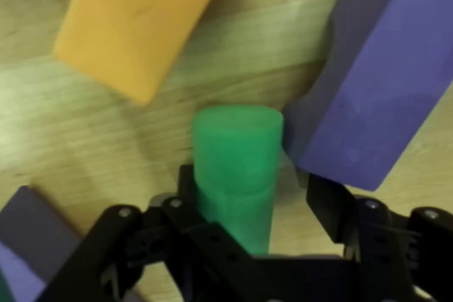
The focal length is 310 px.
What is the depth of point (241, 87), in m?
0.148
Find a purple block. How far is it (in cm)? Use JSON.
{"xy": [399, 52], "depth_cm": 9.9}
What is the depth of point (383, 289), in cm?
7.2
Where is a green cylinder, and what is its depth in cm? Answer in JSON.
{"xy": [237, 129], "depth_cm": 11.6}
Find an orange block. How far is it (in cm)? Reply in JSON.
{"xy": [124, 33], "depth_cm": 10.0}
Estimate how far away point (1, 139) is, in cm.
15.6
